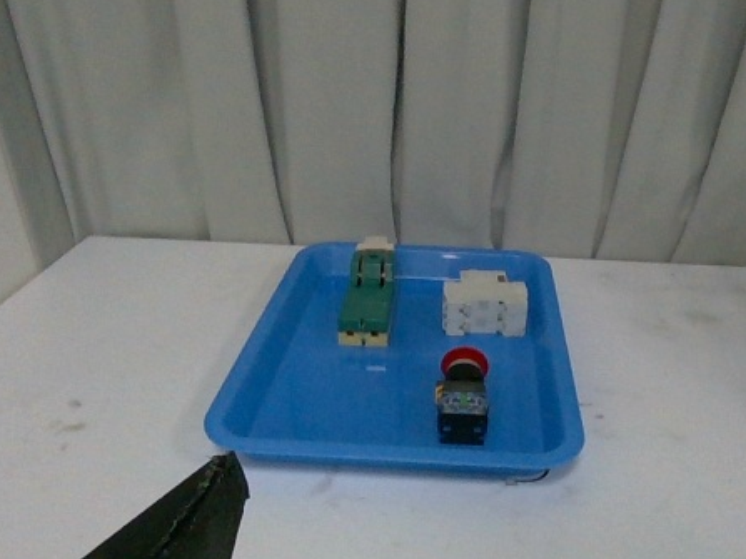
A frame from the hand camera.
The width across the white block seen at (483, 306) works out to 7.4 centimeters.
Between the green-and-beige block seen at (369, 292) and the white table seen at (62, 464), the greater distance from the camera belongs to the green-and-beige block.
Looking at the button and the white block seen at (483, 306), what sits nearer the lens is the button.
